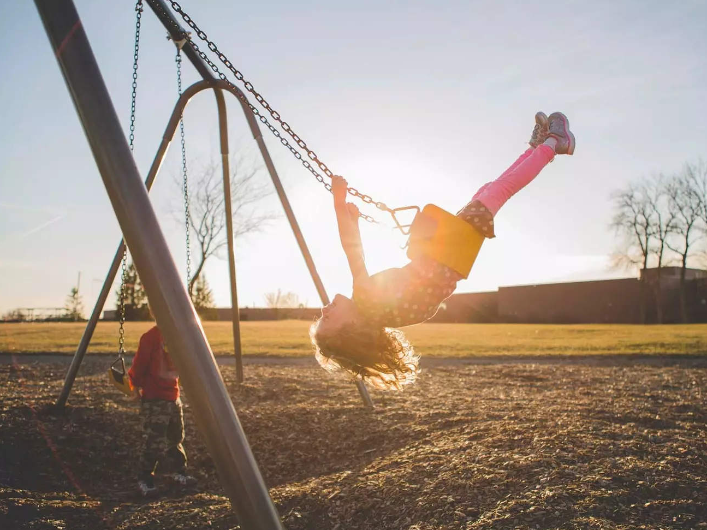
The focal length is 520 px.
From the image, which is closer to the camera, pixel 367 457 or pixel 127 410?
pixel 367 457

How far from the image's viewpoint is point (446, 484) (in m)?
3.73

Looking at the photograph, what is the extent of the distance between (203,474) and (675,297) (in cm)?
4080

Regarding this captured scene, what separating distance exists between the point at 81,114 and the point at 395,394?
21.6ft

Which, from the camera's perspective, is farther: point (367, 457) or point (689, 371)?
point (689, 371)

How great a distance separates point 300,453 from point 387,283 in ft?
10.6

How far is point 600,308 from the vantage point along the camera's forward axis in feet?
130

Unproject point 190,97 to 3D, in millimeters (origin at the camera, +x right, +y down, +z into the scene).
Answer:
(-1865, -1921, 6066)

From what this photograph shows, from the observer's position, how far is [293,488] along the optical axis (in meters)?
4.38

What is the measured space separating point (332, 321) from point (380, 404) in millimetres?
4034

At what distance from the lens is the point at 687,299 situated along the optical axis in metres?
36.6

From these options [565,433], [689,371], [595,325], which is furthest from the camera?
[595,325]

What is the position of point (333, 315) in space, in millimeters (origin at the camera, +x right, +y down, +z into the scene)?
(-127, 333, 3459)

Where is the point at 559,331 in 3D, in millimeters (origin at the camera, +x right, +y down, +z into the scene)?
(10688, 3459, 26425)

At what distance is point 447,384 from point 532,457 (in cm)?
506

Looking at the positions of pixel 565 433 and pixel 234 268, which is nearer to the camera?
pixel 565 433

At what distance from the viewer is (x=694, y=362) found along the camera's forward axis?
454 inches

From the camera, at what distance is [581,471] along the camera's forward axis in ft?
11.8

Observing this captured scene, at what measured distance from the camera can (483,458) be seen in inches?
163

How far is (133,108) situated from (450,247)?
312 centimetres

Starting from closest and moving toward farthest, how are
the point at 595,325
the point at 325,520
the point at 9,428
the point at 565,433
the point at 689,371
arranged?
the point at 325,520 → the point at 565,433 → the point at 9,428 → the point at 689,371 → the point at 595,325

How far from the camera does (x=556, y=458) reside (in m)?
3.92

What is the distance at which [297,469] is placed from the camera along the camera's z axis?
5.34 meters
